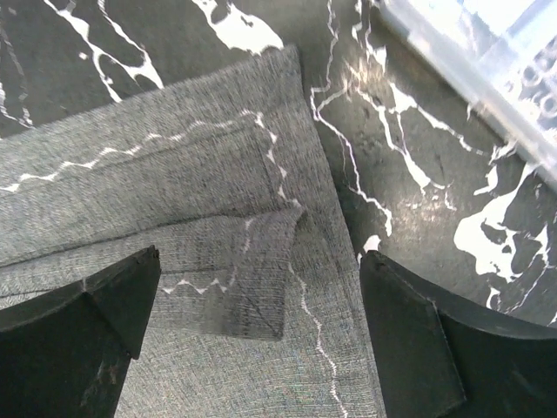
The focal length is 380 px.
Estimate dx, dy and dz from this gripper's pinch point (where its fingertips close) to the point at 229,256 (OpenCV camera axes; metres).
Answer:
(-0.013, 0.002, 0.019)

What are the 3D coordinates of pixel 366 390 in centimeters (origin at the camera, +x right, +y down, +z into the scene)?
(4.7, 9.7, 20.1)

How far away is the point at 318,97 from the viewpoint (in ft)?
0.524

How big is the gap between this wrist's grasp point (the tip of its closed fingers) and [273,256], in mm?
10

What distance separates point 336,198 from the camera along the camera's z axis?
0.170 meters

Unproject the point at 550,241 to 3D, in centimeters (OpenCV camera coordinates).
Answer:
(12.3, 1.5, 17.0)

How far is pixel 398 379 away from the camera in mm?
105

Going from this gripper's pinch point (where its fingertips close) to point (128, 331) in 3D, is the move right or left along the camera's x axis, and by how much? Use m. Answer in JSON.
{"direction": "left", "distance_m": 0.039}

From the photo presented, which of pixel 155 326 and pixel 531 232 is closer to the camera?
pixel 531 232

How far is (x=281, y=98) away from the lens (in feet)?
0.520

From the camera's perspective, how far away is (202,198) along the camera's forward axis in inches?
6.87

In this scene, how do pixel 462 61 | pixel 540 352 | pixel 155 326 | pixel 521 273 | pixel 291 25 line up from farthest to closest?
1. pixel 155 326
2. pixel 521 273
3. pixel 291 25
4. pixel 462 61
5. pixel 540 352

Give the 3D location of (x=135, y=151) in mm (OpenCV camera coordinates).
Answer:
(-65, -26, 170)

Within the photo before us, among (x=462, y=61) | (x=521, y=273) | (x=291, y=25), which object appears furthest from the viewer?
(x=521, y=273)

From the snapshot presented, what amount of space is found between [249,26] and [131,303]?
0.378 ft

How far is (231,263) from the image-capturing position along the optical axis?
0.167 m

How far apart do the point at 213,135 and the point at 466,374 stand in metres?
0.132

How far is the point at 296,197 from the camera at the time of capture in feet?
0.562

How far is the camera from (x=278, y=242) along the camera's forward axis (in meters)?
0.159

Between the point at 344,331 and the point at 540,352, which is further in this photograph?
the point at 344,331

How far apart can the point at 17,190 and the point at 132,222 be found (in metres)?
0.058

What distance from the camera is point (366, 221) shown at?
17.4 centimetres

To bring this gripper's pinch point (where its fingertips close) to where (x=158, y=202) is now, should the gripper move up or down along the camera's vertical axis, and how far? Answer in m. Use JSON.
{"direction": "up", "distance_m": 0.022}

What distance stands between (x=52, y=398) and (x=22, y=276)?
0.464 feet

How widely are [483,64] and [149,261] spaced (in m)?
0.143

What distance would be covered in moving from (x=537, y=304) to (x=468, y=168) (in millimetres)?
78
